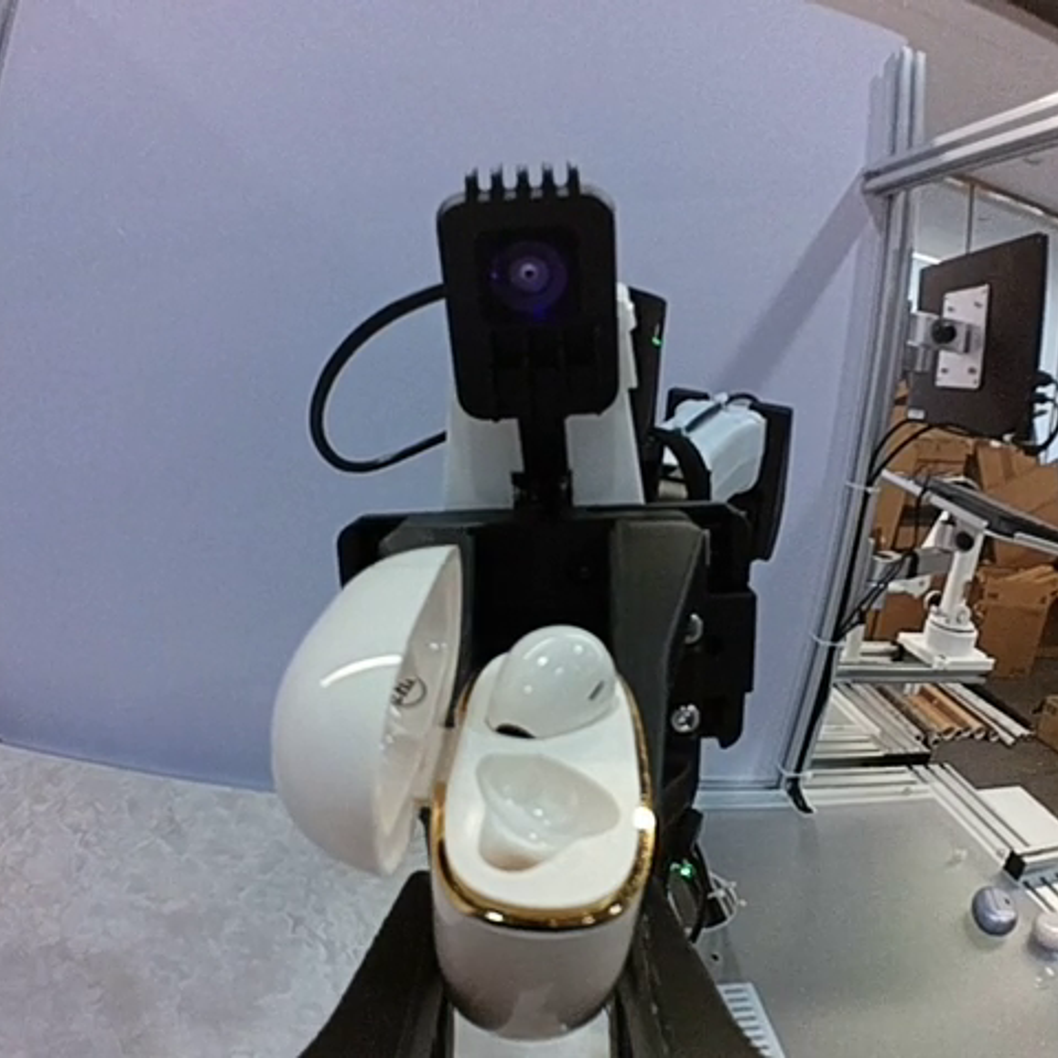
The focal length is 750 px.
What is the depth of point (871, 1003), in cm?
49.9
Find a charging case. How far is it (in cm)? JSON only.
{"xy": [541, 832], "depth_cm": 7.0}
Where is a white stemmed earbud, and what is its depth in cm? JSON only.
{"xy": [556, 684], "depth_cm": 8.6}
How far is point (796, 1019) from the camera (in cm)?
48.6
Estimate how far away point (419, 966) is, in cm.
6.9
